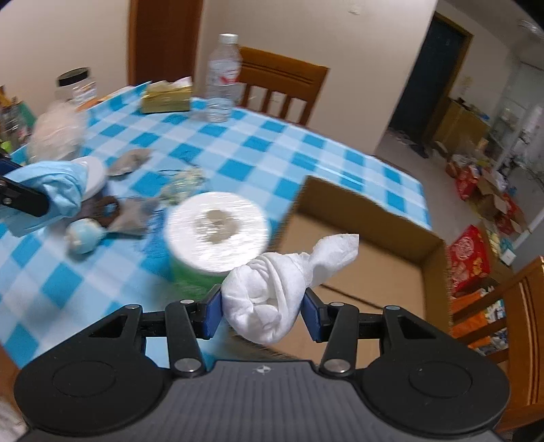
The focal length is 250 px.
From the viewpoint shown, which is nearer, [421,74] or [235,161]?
[235,161]

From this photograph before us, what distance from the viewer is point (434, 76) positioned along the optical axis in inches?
96.40

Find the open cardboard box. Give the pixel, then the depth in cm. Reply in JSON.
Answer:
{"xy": [385, 269], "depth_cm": 35.3}

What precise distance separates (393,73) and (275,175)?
1758 millimetres

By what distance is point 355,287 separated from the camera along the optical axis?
1.060 ft

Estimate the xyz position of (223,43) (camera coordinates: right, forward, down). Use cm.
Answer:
(-8.5, 41.6, -39.9)

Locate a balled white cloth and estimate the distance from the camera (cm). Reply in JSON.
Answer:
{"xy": [272, 302], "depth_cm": 13.1}

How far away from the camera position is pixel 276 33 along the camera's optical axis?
1.51 m

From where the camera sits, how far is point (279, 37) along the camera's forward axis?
1.54 m

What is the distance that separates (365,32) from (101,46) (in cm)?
174.8

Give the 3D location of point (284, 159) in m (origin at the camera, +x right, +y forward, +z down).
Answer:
(0.041, 0.506, -0.152)

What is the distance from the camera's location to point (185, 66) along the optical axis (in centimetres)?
182.4

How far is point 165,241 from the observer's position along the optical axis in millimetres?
329

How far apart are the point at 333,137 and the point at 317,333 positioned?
7.145 ft

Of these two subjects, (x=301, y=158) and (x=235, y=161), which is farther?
(x=301, y=158)

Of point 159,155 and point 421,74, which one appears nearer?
point 159,155

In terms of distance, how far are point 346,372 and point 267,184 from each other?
40.7 cm

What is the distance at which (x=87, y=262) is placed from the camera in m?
0.28

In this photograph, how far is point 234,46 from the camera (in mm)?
433
